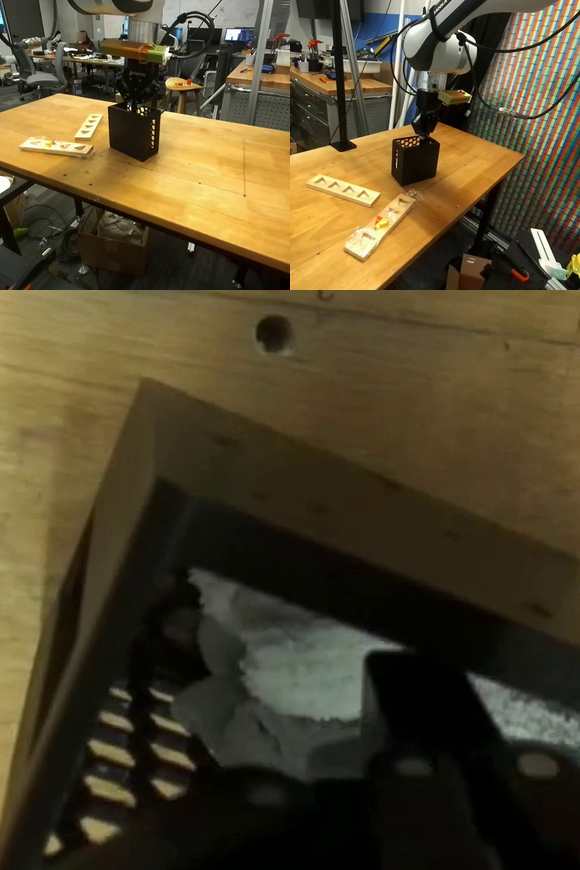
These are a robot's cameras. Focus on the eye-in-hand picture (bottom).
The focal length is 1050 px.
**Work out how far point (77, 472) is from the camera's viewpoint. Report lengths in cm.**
27 cm

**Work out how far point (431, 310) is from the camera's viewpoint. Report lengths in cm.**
28 cm

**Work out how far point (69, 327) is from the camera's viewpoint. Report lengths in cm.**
26 cm

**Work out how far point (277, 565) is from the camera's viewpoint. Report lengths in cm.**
15 cm

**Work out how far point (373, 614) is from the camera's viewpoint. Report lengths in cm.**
16 cm

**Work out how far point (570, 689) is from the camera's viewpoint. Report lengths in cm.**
17 cm

